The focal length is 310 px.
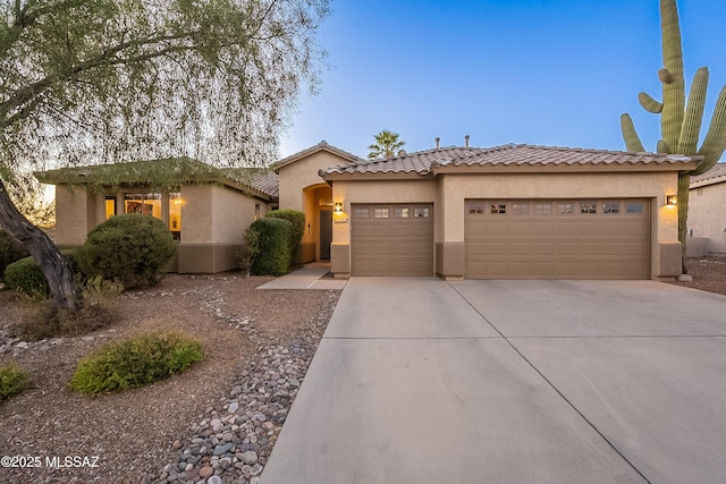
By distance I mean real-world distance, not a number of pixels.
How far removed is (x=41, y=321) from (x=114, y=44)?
4.30 m

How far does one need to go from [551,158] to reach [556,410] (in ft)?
28.2

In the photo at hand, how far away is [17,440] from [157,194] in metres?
9.86

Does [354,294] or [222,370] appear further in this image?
[354,294]

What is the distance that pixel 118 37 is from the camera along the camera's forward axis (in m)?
4.43

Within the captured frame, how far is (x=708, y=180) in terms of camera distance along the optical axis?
47.2 ft

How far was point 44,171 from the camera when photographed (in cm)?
502

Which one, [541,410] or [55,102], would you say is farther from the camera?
[55,102]

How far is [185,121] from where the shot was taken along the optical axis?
495cm

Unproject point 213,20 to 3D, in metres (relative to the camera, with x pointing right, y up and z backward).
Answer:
(-2.10, 3.12, -4.36)

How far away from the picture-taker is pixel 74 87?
4348mm

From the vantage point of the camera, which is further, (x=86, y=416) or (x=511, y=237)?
(x=511, y=237)

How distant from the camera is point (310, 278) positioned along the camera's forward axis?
9742mm

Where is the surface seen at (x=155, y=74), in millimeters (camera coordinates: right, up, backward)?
(-3138, 2545, -4695)

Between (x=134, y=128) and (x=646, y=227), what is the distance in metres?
12.3

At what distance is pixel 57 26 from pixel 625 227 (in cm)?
1261

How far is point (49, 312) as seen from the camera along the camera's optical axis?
16.2ft

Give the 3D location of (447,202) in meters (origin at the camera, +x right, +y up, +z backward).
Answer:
(2.44, 1.15, -8.95)

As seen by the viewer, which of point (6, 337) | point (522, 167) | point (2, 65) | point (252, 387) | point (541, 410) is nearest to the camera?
point (541, 410)

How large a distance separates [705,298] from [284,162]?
14147mm

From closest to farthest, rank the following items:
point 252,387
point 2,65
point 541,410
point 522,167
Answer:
point 541,410 → point 252,387 → point 2,65 → point 522,167

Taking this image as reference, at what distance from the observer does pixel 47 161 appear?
16.0 ft

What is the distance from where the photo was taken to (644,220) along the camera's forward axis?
28.8 feet
